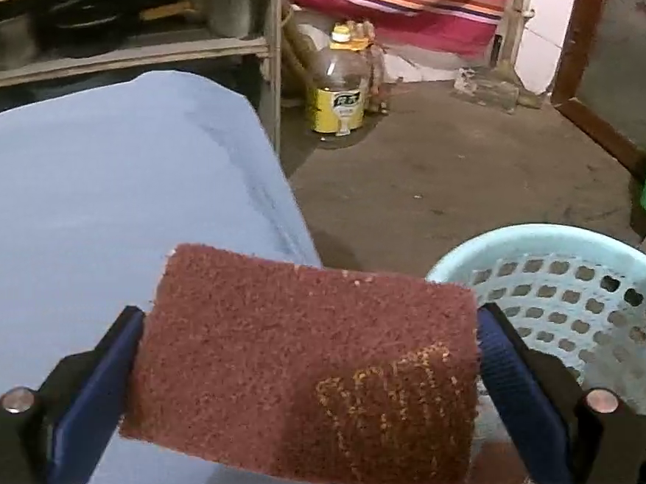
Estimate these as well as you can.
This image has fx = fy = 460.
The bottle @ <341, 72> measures 156 mm across.
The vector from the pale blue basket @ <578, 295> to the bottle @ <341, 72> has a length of 987 mm.
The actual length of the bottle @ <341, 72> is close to 333 mm.
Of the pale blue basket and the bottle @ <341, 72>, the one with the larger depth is the bottle.
